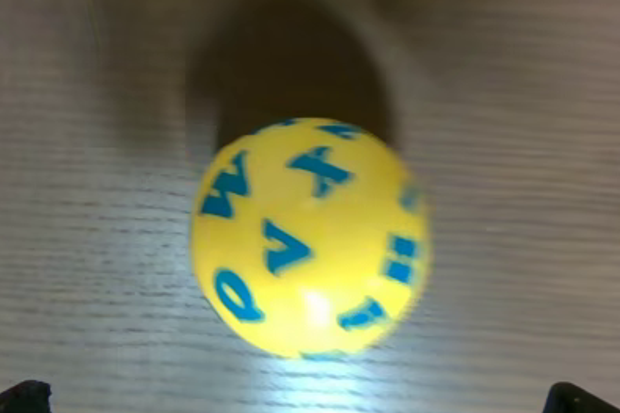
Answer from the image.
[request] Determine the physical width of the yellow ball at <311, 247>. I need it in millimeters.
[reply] around 59 mm
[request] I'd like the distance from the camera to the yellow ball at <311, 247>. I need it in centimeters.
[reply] around 11.3 cm
